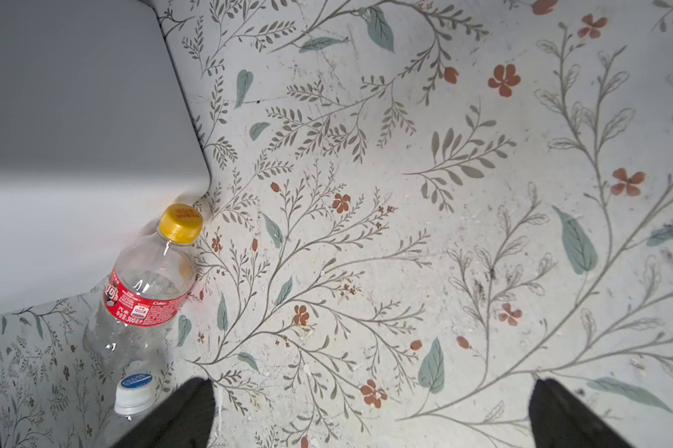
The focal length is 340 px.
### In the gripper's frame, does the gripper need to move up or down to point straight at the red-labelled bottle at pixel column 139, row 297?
down

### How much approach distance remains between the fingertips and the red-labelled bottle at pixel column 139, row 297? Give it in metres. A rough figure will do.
0.15 m

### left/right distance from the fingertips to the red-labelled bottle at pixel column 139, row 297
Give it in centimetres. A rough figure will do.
18 cm left

